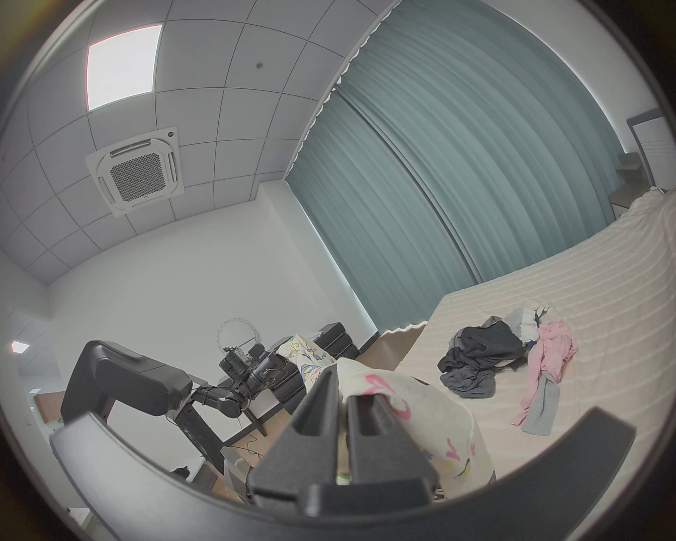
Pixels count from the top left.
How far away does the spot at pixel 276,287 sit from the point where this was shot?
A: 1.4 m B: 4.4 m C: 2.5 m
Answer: C
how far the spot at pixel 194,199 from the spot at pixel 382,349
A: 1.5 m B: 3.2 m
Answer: B
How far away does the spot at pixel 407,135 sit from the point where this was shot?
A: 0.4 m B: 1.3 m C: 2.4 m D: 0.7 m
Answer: B
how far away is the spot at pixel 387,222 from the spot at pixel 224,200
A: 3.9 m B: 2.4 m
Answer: B
